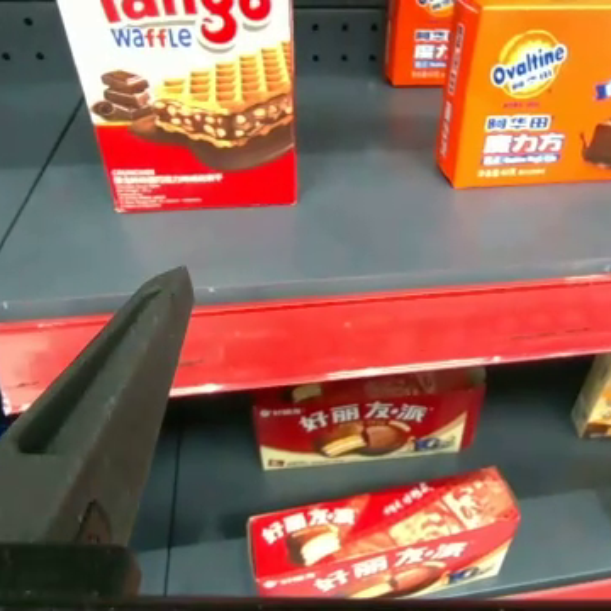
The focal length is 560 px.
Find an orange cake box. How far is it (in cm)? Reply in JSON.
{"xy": [596, 90], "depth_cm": 30.0}
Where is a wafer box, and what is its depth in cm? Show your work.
Position in the image: (185, 60)
Edge pixels: (85, 106), (292, 102)
Span in the image = sqrt((292 - 85)^2 + (106 - 102)^2) = 207 px
Actual span: about 9.7 cm
Depth = focal length * actual span / span in the image = 560 * 9.7 / 207 = 26.2 cm
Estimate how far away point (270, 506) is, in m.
0.60
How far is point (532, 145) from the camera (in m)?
0.32
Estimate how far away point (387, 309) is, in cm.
25.8
